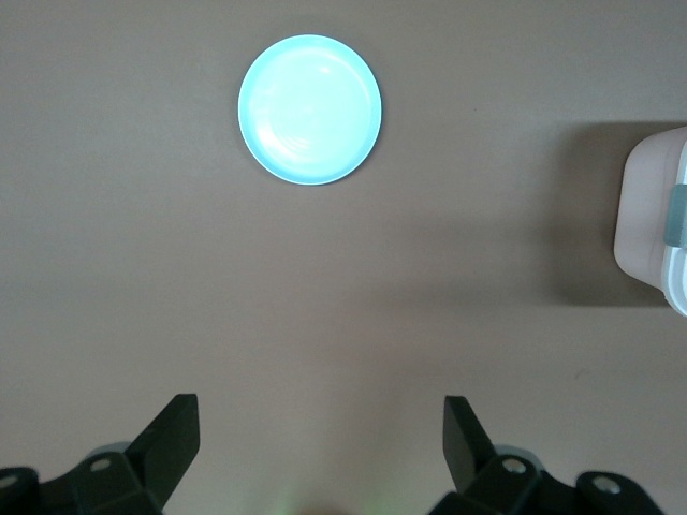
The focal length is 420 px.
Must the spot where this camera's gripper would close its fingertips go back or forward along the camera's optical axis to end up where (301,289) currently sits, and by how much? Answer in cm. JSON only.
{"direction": "forward", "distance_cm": 43.9}

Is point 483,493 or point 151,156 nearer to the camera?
point 483,493

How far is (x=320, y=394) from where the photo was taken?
637 mm

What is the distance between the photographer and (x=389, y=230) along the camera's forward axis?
58.6 centimetres

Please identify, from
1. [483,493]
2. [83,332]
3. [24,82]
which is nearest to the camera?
[483,493]

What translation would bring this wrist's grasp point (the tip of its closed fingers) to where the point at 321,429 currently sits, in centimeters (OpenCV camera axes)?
(-2.9, 20.0, 48.5)

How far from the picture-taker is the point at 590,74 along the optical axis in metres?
0.542

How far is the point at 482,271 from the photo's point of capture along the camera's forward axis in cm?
59.7

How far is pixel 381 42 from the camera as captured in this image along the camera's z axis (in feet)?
1.762

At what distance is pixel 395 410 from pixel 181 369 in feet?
1.092

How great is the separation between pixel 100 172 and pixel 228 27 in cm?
26.3

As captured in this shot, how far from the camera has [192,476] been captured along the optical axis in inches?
26.30

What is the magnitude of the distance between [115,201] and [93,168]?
0.051m

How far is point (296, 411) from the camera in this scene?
643 millimetres

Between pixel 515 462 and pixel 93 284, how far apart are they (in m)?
0.650

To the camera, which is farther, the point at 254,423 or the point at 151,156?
the point at 254,423

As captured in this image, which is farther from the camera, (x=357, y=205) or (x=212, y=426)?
(x=212, y=426)

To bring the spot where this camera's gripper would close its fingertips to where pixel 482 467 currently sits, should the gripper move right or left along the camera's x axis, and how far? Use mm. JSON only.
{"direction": "right", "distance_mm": 47}

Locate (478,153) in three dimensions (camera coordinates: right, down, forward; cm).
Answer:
(17.8, -14.7, 56.4)

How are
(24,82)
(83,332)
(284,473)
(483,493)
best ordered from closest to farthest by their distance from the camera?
(483,493) < (24,82) < (83,332) < (284,473)

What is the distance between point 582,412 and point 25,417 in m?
0.871

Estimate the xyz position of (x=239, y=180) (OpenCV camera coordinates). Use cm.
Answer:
(-14.8, -11.2, 57.3)

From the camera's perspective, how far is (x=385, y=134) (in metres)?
0.560

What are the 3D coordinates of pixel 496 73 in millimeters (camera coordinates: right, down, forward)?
(197, -248, 543)

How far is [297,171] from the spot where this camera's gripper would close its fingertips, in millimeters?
443

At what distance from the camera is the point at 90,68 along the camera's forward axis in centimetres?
54.5

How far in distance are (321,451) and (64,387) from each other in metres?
0.410
